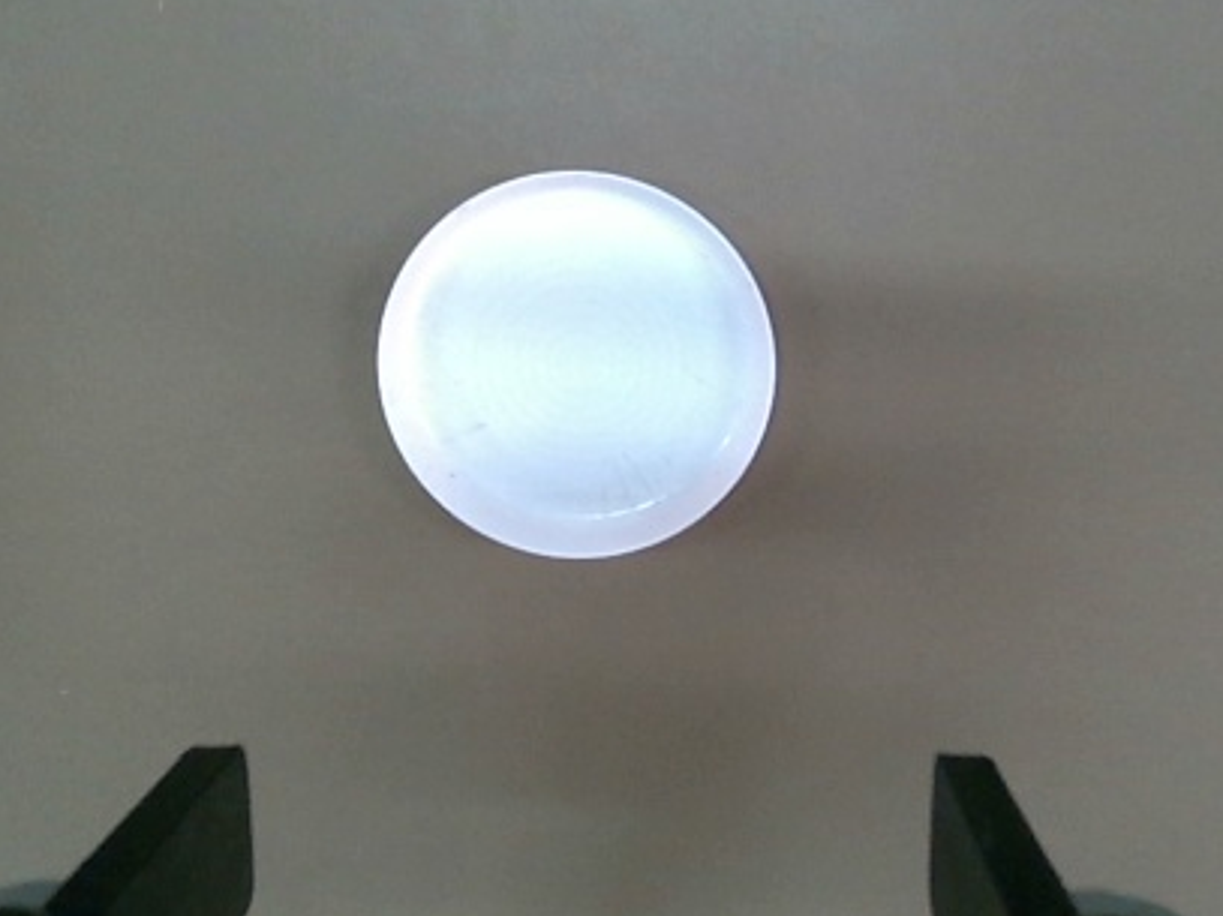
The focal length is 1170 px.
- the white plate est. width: 0.185 metres.
